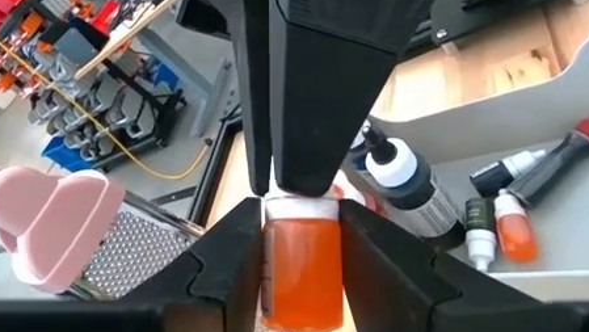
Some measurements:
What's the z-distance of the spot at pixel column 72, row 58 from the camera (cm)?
approximately 235.8 cm
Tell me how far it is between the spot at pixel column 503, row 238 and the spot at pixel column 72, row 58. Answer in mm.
approximately 2615 mm
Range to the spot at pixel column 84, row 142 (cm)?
approximately 310.3 cm
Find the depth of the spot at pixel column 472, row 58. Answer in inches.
approximately 15.6 in
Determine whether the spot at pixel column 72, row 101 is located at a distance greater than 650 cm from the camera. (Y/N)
N
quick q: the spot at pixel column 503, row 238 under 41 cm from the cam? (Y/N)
Y
